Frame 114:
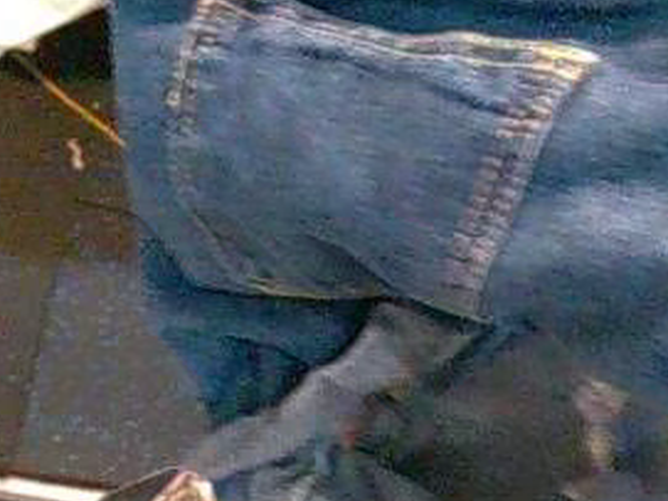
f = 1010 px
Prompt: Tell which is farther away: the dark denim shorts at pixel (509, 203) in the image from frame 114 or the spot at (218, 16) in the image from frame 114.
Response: The spot at (218, 16) in the image from frame 114

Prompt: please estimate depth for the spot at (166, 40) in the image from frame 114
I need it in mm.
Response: 313mm

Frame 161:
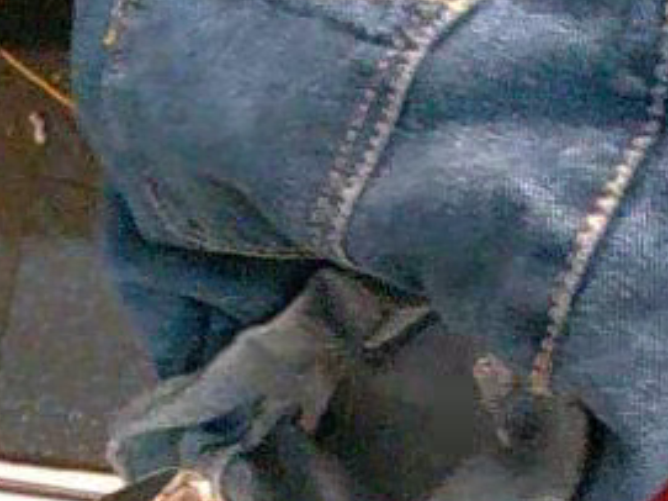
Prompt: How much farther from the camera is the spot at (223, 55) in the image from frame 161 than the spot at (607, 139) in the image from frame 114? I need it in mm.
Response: 48mm

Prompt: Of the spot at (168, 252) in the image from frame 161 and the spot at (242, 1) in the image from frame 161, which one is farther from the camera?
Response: The spot at (168, 252) in the image from frame 161

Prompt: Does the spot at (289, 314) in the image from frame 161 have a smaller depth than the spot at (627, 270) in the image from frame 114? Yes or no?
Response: No

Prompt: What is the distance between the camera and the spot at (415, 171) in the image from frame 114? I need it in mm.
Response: 256mm

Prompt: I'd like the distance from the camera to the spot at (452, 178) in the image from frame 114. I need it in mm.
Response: 249mm

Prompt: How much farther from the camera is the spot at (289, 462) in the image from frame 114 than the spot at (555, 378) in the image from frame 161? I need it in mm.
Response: 149mm

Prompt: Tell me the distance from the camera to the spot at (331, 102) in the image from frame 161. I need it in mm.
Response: 246mm

